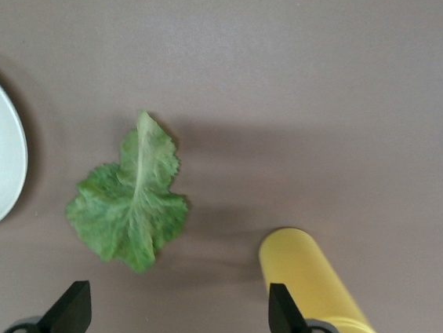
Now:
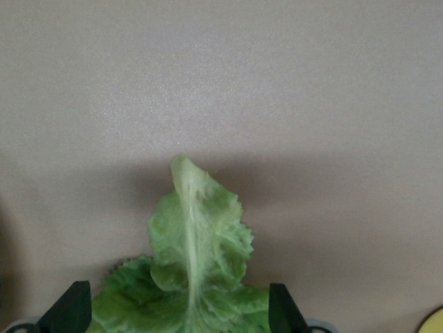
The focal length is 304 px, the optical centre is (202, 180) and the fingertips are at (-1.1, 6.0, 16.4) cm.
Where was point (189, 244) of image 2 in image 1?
[139, 160]
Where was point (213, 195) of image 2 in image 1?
[157, 135]
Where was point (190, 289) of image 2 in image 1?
[136, 185]
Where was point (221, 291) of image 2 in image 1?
[155, 192]
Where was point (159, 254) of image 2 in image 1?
[123, 164]
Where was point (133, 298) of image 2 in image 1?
[104, 186]
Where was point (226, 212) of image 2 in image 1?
[164, 146]
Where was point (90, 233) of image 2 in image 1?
[85, 143]
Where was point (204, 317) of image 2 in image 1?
[141, 203]
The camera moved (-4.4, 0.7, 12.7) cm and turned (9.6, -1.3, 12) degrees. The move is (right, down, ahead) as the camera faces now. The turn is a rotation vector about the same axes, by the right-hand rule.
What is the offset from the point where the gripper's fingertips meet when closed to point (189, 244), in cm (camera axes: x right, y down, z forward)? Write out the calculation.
In image 1: (139, 160)
Lens distortion: small
Without the rotation = (139, 160) rotated by (-9.6, 1.3, -12) degrees = (148, 224)
Shift in x = 148 − 189 = -41 px
Pixels from centre = 148 − 202 = -54 px
Depth = (focal length × move right − pixels from centre × move ahead) / shift = (304 × (-4.4) − (-54) × 12.7) / (-41) = (-1337.6 − (-685.8)) / (-41) = -651.8 / (-41) = 15.9 cm
Right of the camera = (x − centre x) × depth / focal length = (189 − 202) × 15.9 / 304 = -0.7 cm
Down from the camera = (y − centre y) × depth / focal length = (244 − 180) × 15.9 / 304 = 3.3 cm
From the fingertips = (right, down, depth) − fingertips = (-0.7, 3.3, 15.9) − (-1.1, 6.0, 16.4) = (0.4, -2.7, -0.5) cm
Would closing now pinch that exact spot? no
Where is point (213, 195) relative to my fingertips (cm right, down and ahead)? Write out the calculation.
In image 1: (157, 135)
Lens distortion: small
Without the rotation = (157, 135) rotated by (-9.6, 1.3, -12) degrees = (161, 195)
Shift in x = 161 − 213 = -52 px
Pixels from centre = 161 − 202 = -41 px
Depth = (focal length × move right − pixels from centre × move ahead) / shift = (304 × (-4.4) − (-41) × 12.7) / (-52) = (-1337.6 − (-520.7)) / (-52) = -816.9 / (-52) = 15.7 cm
Right of the camera = (x − centre x) × depth / focal length = (213 − 202) × 15.7 / 304 = 0.6 cm
Down from the camera = (y − centre y) × depth / focal length = (195 − 180) × 15.7 / 304 = 0.8 cm
From the fingertips = (right, down, depth) − fingertips = (0.6, 0.8, 15.7) − (-1.1, 6.0, 16.4) = (1.7, -5.2, -0.7) cm
Would closing now pinch that exact spot? no
